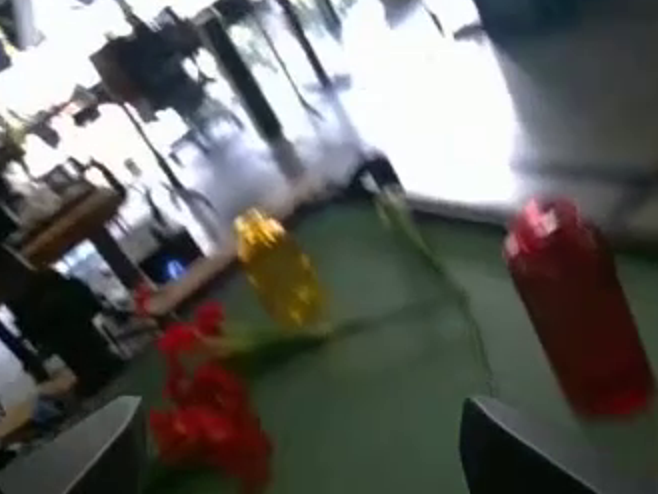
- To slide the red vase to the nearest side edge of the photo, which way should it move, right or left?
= right
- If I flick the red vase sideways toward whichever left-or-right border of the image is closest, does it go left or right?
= right
